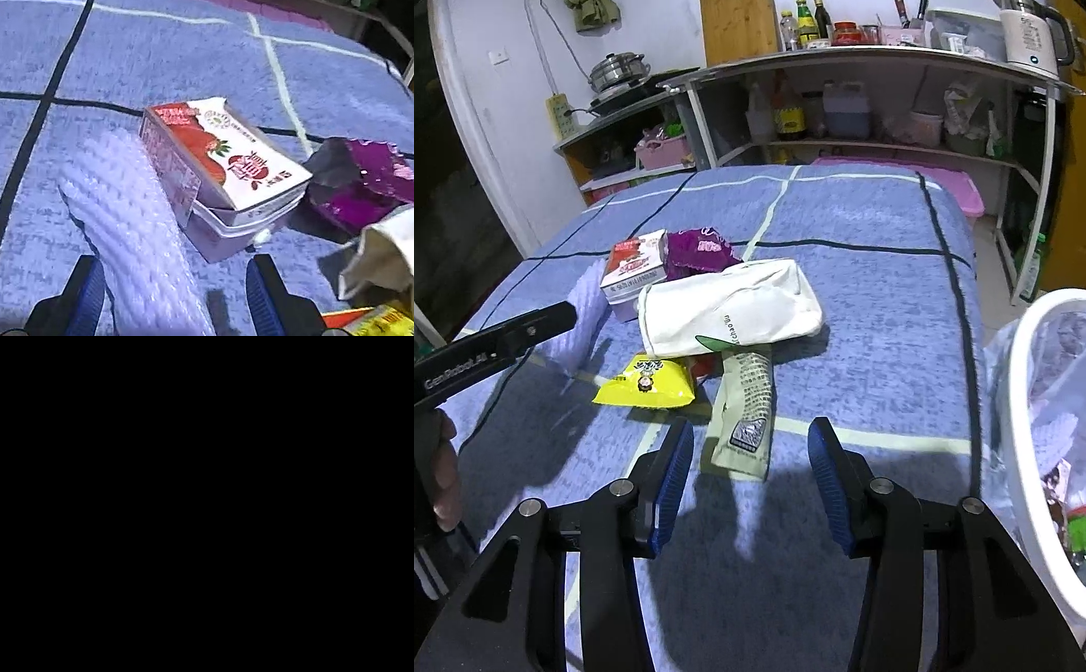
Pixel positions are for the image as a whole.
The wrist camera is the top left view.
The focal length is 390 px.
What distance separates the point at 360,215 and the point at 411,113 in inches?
8.76

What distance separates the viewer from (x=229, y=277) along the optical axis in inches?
6.61

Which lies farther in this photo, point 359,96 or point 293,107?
point 359,96

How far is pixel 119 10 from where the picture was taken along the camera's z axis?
0.34m

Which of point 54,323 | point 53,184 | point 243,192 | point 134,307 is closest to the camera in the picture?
point 54,323

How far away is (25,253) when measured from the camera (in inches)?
5.89

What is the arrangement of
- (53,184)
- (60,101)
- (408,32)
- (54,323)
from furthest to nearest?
(408,32) → (60,101) → (53,184) → (54,323)

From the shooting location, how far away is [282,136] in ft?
0.83

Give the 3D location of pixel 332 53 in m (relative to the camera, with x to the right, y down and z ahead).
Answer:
(0.133, -0.118, 0.380)

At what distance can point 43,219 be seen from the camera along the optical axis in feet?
0.54

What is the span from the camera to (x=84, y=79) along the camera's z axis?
0.821 ft

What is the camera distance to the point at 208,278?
16.5cm

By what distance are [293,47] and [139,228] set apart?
28.0 centimetres

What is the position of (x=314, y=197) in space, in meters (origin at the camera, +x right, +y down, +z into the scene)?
(0.050, 0.014, 0.178)

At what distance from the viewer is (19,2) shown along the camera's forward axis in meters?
0.32

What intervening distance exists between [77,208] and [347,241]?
0.14 m

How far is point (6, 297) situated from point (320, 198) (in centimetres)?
14.2

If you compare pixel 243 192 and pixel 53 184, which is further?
pixel 53 184

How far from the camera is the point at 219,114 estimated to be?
0.20m

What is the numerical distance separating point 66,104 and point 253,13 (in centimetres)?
89.0

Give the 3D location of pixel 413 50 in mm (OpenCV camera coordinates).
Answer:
(564, -313, 918)
